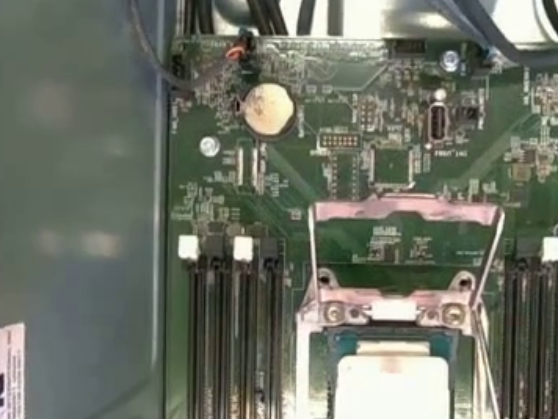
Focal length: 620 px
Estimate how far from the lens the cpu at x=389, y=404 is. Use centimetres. 23.3 cm.
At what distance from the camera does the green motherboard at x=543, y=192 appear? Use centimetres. 23.7 cm.
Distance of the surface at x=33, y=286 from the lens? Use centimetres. 15.8 cm.
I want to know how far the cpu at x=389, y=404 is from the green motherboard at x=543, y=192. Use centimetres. 10.3 cm.
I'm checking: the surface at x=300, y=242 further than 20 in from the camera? No.
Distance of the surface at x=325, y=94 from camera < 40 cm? Yes.
